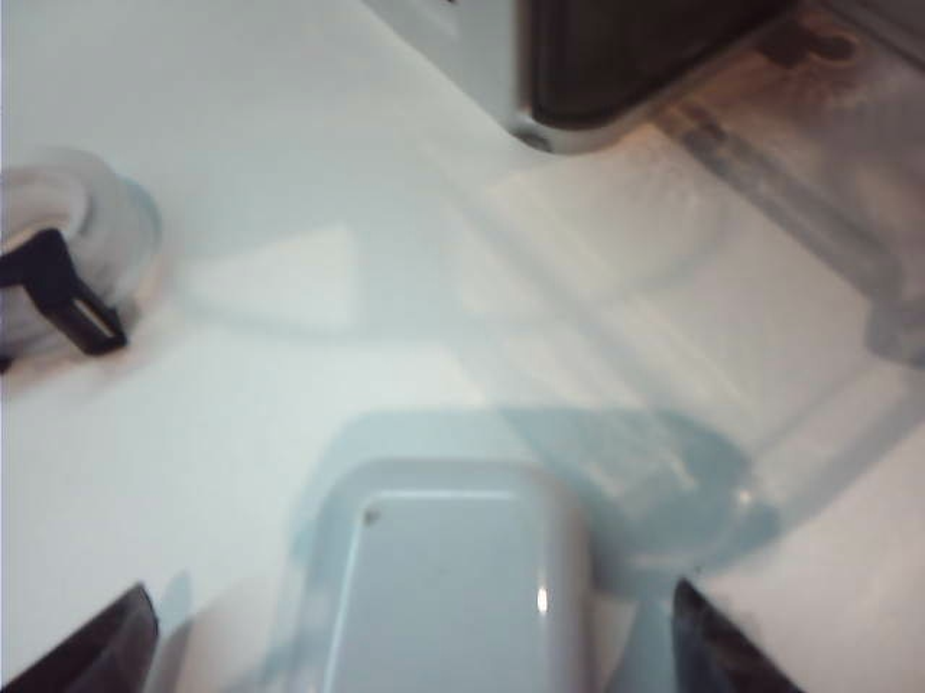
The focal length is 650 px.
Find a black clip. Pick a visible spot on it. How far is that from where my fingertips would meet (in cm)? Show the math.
Where the fingertips would meet: pixel (410, 611), depth ≈ 9.5 cm
Black clip: pixel (58, 260), depth ≈ 12.6 cm
Forward = object depth - fingertip depth = 12.6 - 9.5 = 3.1 cm
Right of the fingertips ≈ -7.0 cm
Down from the fingertips ≈ -5.5 cm
Straight-line distance = √(forward² + right² + down²) = √(3.1² + (-7.0)² + (-5.5)²) = 9.4 cm
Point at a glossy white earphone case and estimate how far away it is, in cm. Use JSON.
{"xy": [447, 576], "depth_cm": 9.1}
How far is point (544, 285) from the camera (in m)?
0.139
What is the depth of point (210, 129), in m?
0.167
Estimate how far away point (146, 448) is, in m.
0.125
